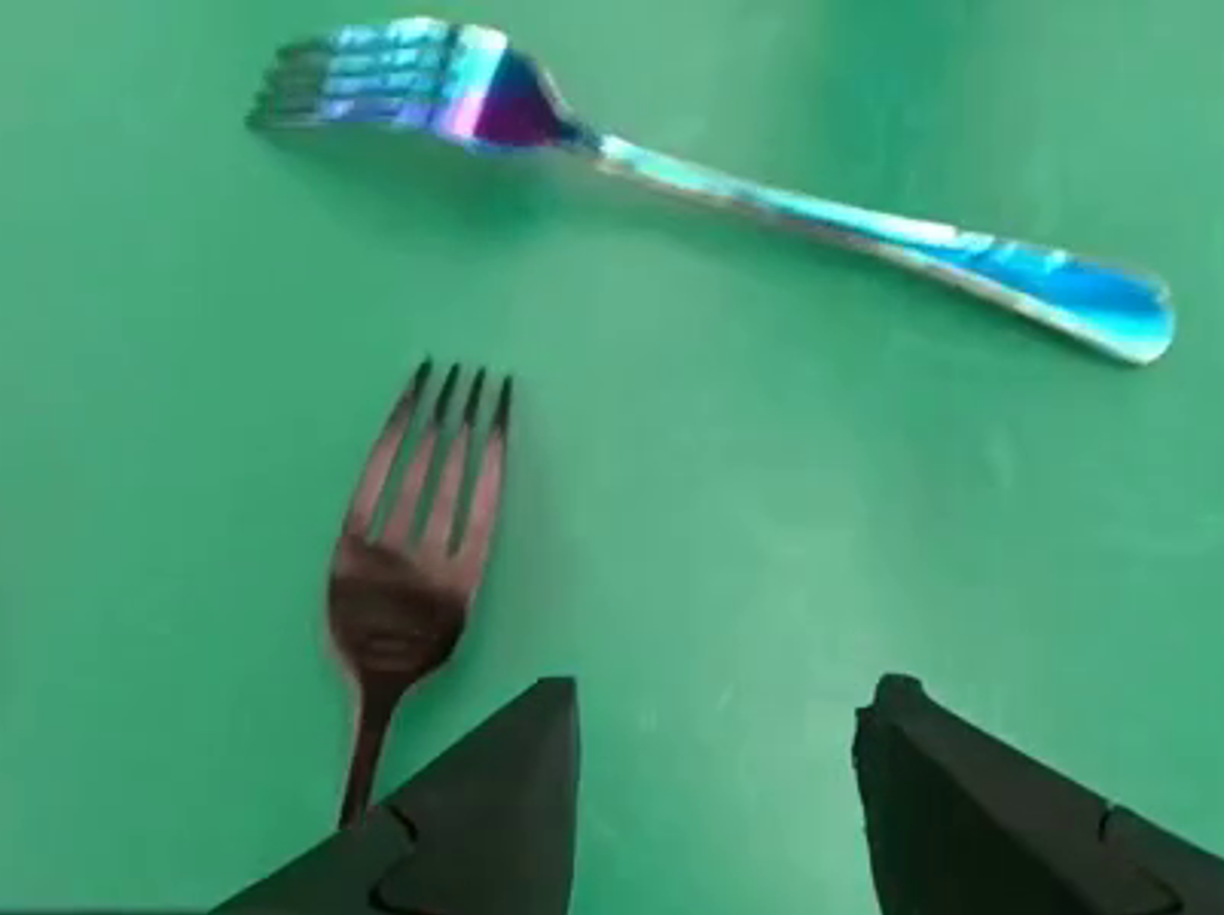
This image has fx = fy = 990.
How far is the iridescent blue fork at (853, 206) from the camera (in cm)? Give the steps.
True span ~ 20.4 cm
Edge pixels: (277, 52), (1165, 290)
Span in the image = sqrt((1165 - 277)**2 + (290 - 52)**2) = 919 px
Depth = focal length * true span / span in the image = 990 * 20.4 / 919 = 22.0 cm
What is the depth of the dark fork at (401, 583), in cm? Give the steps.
True span ~ 7.4 cm
Edge pixels: (342, 793), (449, 418)
Span in the image = sqrt((449 - 342)**2 + (793 - 418)**2) = 390 px
Depth = focal length * true span / span in the image = 990 * 7.4 / 390 = 18.8 cm
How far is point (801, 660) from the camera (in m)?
0.193
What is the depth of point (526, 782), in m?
0.078
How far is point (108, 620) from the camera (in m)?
0.183
